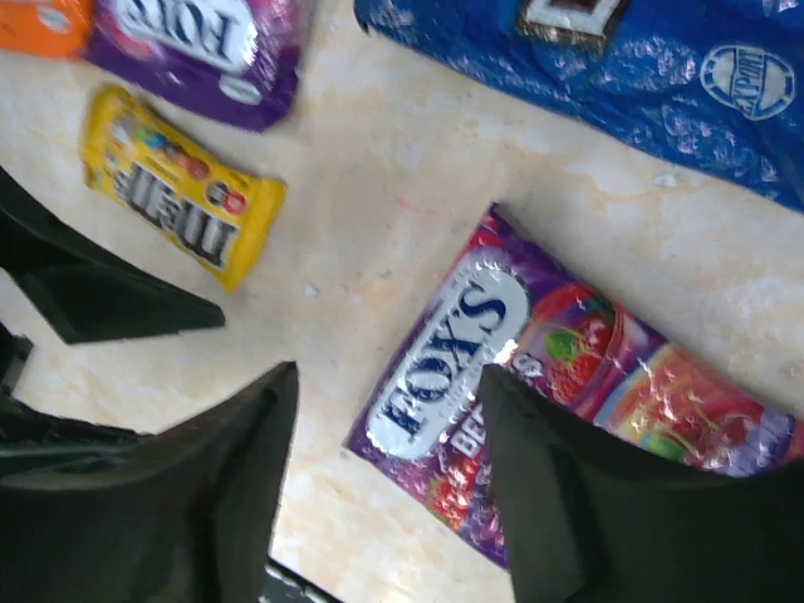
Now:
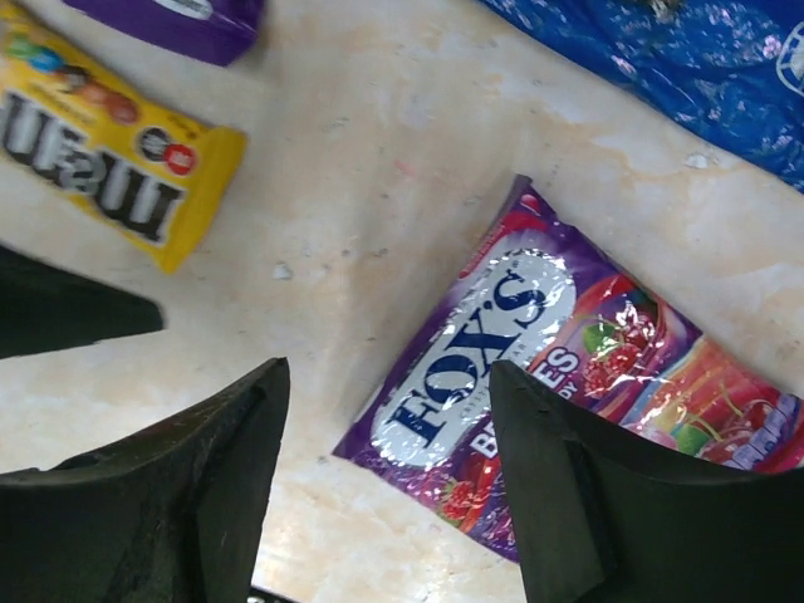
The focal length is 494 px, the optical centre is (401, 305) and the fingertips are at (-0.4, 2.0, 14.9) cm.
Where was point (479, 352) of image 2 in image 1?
[451, 356]
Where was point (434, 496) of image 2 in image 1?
[421, 490]
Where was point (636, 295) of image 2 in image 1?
[593, 304]
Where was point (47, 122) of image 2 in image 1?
[152, 182]
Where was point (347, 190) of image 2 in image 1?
[359, 223]
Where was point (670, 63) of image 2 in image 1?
[610, 94]
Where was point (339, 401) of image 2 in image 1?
[357, 402]
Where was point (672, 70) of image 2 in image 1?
[615, 101]
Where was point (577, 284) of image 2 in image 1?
[532, 293]
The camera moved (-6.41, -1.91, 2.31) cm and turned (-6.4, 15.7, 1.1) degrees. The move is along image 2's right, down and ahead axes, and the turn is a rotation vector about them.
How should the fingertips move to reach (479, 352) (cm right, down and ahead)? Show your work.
Match in image 1: (451, 356)
Lens distortion: small
Without the rotation = (451, 356) rotated by (6.4, -15.7, -1.1) degrees = (315, 301)
Disparity in x = 315 - 479 = -164 px
Pixels from centre = 315 - 401 = -86 px
Depth = (focal length × move right - pixels from centre × move ahead) / disparity = (494 × (-6.41) - (-86) × 2.31) / (-164) = (-3166.54 - (-198.66)) / (-164) = -2967.88 / (-164) = 18.1 cm
Right of the camera = (x - centre x) × depth / focal length = (479 - 401) × 18.1 / 494 = 2.9 cm
Down from the camera = (y - centre y) × depth / focal length = (352 - 305) × 18.1 / 494 = 1.7 cm
From the fingertips = (right, down, depth) - fingertips = (2.9, 1.7, 18.1) - (-0.4, 2.0, 14.9) = (3.3, -0.3, 3.2) cm
Would closing now pinch that exact spot? no
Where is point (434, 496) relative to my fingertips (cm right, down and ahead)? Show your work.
Match in image 1: (421, 490)
Lens distortion: small
Without the rotation = (421, 490) rotated by (6.4, -15.7, -1.1) degrees = (288, 434)
Disparity in x = 288 - 434 = -146 px
Pixels from centre = 288 - 401 = -113 px
Depth = (focal length × move right - pixels from centre × move ahead) / disparity = (494 × (-6.41) - (-113) × 2.31) / (-146) = (-3166.54 - (-261.03)) / (-146) = -2905.51 / (-146) = 19.9 cm
Right of the camera = (x - centre x) × depth / focal length = (434 - 401) × 19.9 / 494 = 1.3 cm
Down from the camera = (y - centre y) × depth / focal length = (496 - 305) × 19.9 / 494 = 7.7 cm
From the fingertips = (right, down, depth) - fingertips = (1.3, 7.7, 19.9) - (-0.4, 2.0, 14.9) = (1.7, 5.7, 5.0) cm
Would closing now pinch that exact spot? no
